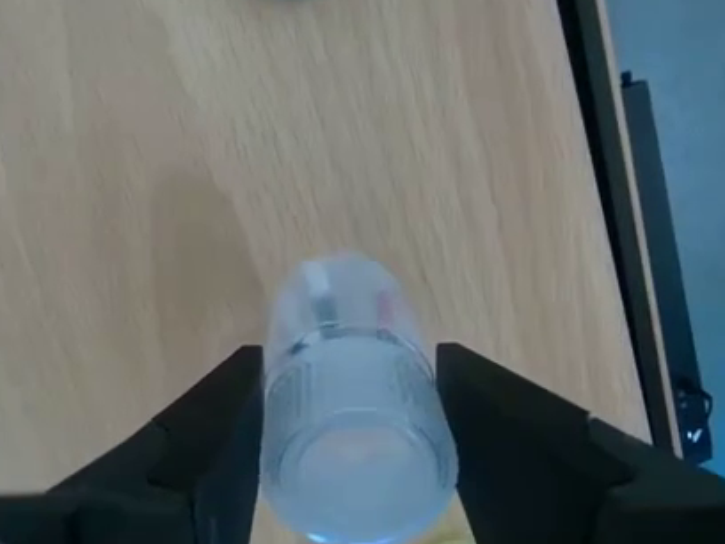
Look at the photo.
Say the depth of point (599,219).
(1) 4 inches
(2) 6 inches
2
Estimate the distance between the camera and point (548,347).
(1) 3 inches
(2) 13 inches
(3) 27 inches
(4) 7 inches
4
what depth is point (79,86) at
(1) 3 inches
(2) 10 inches
(3) 7 inches
(4) 5 inches
4
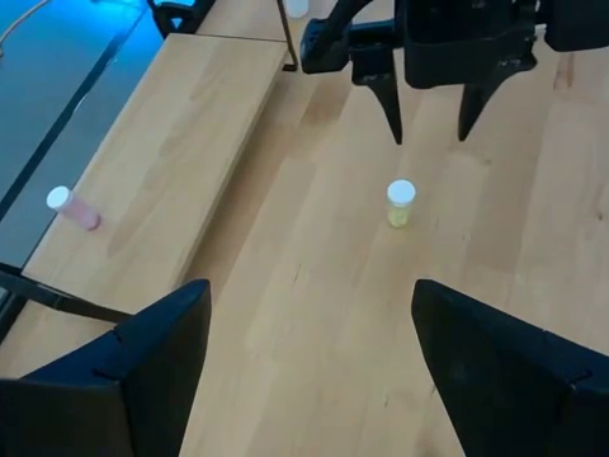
Say the depth of point (19,179).
(1) 34 inches
(2) 71 inches
(3) 16 inches
2
Estimate the distance between the camera and point (358,304).
(1) 10 inches
(2) 17 inches
2
what depth is point (547,210) at
(1) 73 inches
(2) 18 inches
(3) 36 inches
(4) 148 inches
2
